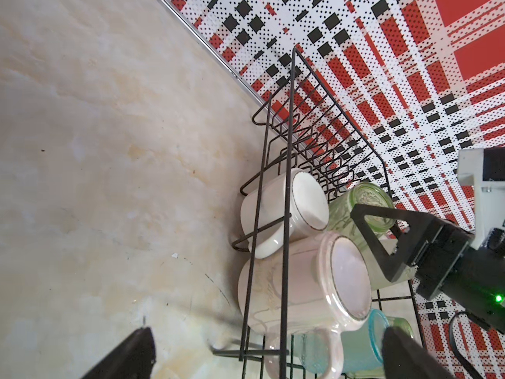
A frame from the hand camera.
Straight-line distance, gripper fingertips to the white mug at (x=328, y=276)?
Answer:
The gap from the gripper tips to the white mug at (x=328, y=276) is around 14 centimetres.
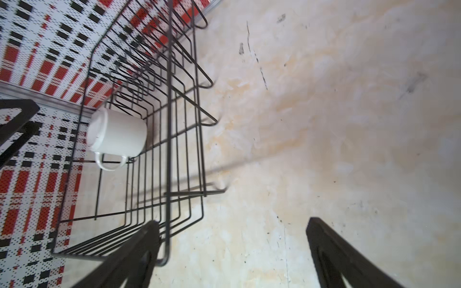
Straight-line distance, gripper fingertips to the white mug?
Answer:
The gap from the gripper tips to the white mug is around 32 centimetres.
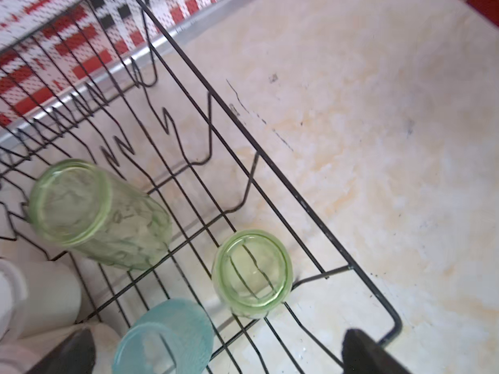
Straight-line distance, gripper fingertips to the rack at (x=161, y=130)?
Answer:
The gap from the gripper tips to the rack is around 34 centimetres.
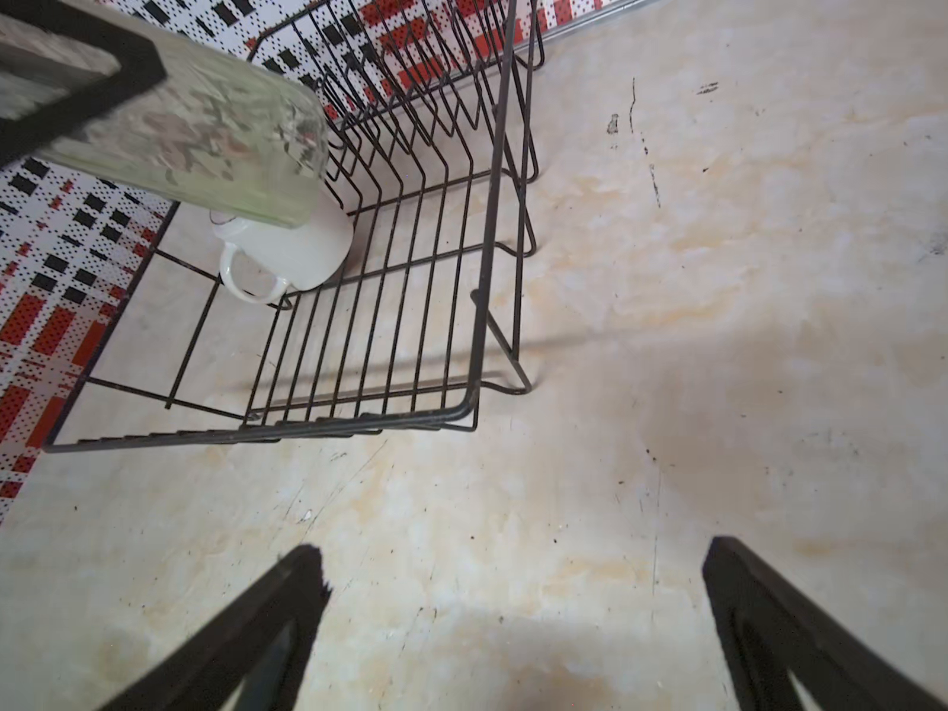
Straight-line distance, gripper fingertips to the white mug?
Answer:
The gap from the gripper tips to the white mug is around 33 centimetres.
